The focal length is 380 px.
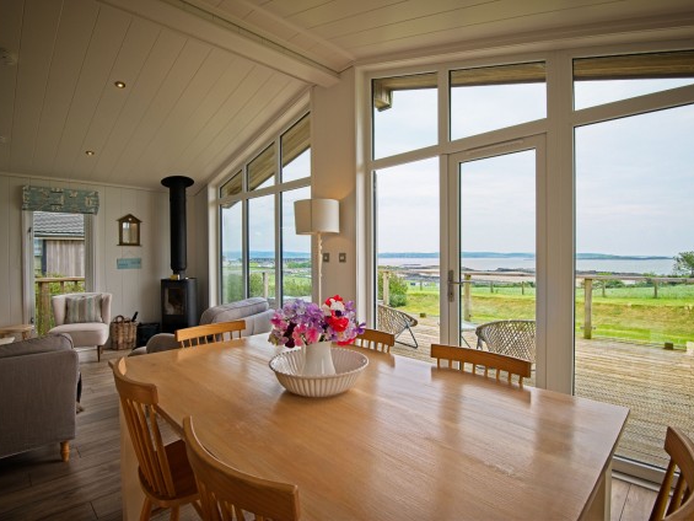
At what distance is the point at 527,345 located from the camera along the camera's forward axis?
268 cm

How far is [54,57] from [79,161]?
86.1 inches

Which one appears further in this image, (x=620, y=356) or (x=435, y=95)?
(x=435, y=95)

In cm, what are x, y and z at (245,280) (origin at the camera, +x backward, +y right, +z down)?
(-574, -155, 31)

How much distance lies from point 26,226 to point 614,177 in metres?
6.74

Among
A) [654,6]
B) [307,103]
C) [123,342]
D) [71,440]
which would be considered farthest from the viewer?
[123,342]

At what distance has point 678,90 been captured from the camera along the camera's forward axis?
2084 millimetres

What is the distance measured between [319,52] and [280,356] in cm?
293

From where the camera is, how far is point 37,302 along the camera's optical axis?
543 centimetres

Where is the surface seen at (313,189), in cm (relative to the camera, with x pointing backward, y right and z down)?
(-414, -36, -78)

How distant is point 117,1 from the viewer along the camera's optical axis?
8.52 feet

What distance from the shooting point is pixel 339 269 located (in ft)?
12.8

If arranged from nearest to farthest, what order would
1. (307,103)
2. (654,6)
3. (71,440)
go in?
(654,6), (71,440), (307,103)

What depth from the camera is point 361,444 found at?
3.44 feet

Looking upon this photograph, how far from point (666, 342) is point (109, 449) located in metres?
3.64

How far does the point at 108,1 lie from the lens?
2570 millimetres

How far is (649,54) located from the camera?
7.38 feet

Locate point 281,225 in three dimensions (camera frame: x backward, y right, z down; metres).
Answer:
(-5.00, -0.86, -0.46)

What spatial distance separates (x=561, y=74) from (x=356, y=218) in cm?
197

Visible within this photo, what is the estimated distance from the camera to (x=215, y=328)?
8.18 ft

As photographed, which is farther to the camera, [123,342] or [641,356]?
[123,342]

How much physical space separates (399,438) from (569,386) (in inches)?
75.2

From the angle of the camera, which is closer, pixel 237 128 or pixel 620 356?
pixel 620 356
